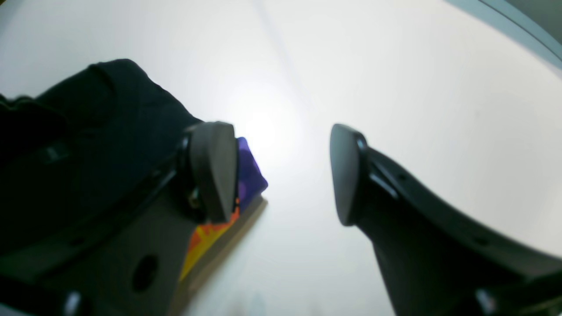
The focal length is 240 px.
In this image, the depth of the surface at (293, 249) is roughly 20.6 centimetres.
Of the two, the surface at (398, 124) and the surface at (399, 245), the farther is the surface at (398, 124).
The camera sees the surface at (84, 65) at a depth of 26.8 centimetres.
